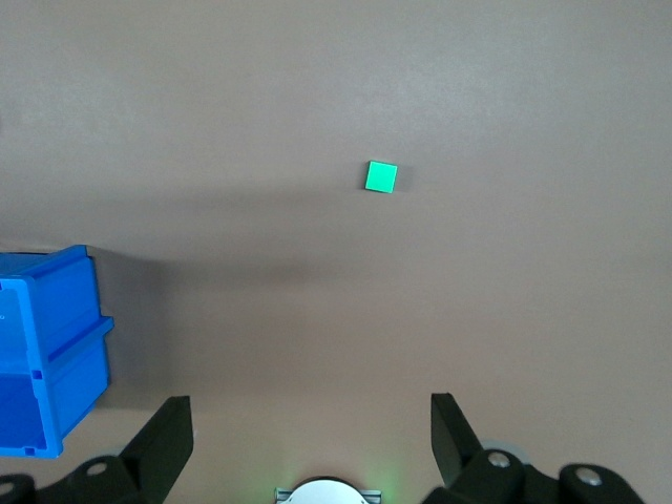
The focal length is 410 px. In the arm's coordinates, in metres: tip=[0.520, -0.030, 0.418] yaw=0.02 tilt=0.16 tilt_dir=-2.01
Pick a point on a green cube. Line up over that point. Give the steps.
Green cube: pixel (381, 177)
Going straight down, the gripper lands at: (349, 218)
Offset right in the image: about 0.043 m
Offset up in the image: about 0.058 m
Image right, in the arm's axes = (cos(yaw), sin(yaw)) = (cos(0.02), sin(0.02)) = (1.000, 0.020)
Image up, in the arm's axes = (-sin(yaw), cos(yaw)) = (-0.020, 1.000)
Move = offset right * image right + offset up * image up = 0.043 * (1.000, 0.020) + 0.058 * (-0.020, 1.000) = (0.042, 0.059) m
New position = tip + move = (0.520, -0.030) + (0.042, 0.059) = (0.562, 0.029) m
Length of the move = sqrt(0.042^2 + 0.059^2) = 0.072 m
Lined up to begin with (within 0.02 m)? 0.072 >= 0.02, so no
